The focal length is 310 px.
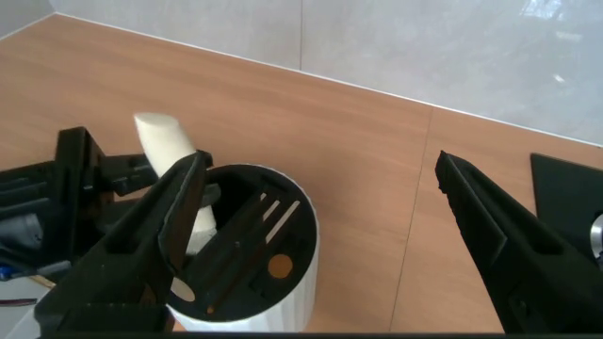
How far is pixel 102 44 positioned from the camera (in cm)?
85.9

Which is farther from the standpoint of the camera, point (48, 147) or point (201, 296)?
point (48, 147)

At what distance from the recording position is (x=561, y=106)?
22.63 inches

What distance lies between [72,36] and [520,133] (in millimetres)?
1189

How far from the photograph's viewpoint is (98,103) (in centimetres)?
70.2

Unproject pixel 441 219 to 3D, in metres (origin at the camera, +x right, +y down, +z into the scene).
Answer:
(0.234, 0.083, 0.509)

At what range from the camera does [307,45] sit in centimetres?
67.1

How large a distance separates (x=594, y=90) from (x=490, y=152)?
0.188m

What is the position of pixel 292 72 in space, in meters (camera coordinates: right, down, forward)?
(-0.019, -0.234, 0.742)

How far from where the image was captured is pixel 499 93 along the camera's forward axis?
0.597 meters

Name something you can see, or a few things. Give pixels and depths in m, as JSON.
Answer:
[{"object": "holder", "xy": [293, 306], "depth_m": 0.265}]

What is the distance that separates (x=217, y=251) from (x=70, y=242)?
4.10 inches

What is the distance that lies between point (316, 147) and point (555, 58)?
439 mm

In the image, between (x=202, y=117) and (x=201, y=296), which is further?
(x=202, y=117)

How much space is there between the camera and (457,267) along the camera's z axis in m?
0.455

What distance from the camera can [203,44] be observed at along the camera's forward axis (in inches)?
30.67

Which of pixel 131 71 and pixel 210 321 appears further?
pixel 131 71

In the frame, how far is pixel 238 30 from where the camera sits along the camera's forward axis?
0.708 meters
